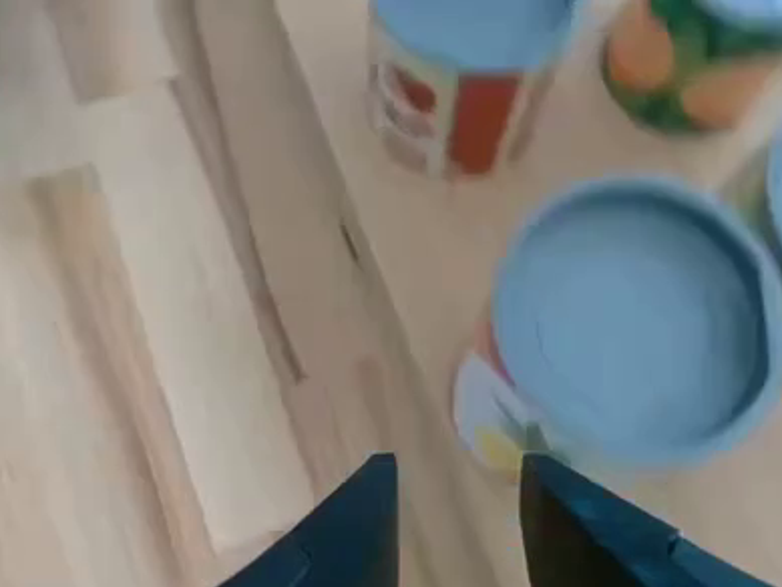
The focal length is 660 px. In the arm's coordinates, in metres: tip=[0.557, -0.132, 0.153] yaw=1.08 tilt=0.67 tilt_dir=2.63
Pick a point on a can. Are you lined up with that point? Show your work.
Can: at (622, 374)
Going straight down, the gripper lands at: (421, 534)
Error right in the image ≈ 0.038 m
Error up in the image ≈ 0.027 m
Image right, in the arm's axes = (cos(yaw), sin(yaw)) = (cos(1.08), sin(1.08)) = (0.471, 0.882)
Image up, in the arm's axes = (-sin(yaw), cos(yaw)) = (-0.882, 0.471)
Move = error right × image right + error up × image up = 0.038 × (0.471, 0.882) + 0.027 × (-0.882, 0.471) = (-0.006, 0.046) m
Target = tip + move = (0.557, -0.132) + (-0.006, 0.046) = (0.551, -0.086) m
Distance to move = √((-0.006)² + 0.046²) = 0.046 m
Lined up (within 0.02 m)? 0.046 ≥ 0.02, so no
